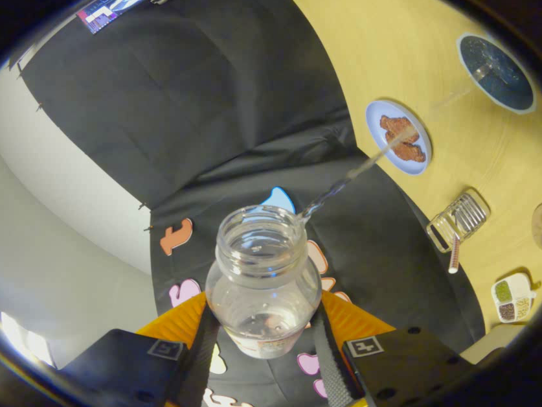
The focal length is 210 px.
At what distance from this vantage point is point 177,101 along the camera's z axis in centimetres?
70.0

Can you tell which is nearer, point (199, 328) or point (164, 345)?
point (164, 345)

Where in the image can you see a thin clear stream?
(360, 170)

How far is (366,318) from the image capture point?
90 millimetres

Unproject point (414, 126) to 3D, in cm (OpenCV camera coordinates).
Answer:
(25.6, -16.0, 29.4)

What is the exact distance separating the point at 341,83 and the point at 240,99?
0.435 meters

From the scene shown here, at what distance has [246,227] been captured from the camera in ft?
0.311

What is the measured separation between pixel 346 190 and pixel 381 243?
0.840 feet

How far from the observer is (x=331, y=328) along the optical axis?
86 millimetres

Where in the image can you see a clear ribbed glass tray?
(458, 220)

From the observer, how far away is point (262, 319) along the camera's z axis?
9.4cm

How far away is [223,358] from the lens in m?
0.627

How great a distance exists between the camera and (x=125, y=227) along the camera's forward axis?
1.453m

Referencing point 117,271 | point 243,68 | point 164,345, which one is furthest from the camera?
point 117,271

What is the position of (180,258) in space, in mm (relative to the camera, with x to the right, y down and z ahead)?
(-474, 332, 1014)

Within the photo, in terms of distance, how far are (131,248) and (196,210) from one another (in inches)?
48.38

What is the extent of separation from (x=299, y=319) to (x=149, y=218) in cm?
163.6

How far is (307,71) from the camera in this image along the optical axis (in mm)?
681

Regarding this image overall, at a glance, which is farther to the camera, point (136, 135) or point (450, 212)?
point (136, 135)

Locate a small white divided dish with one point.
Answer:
(513, 296)
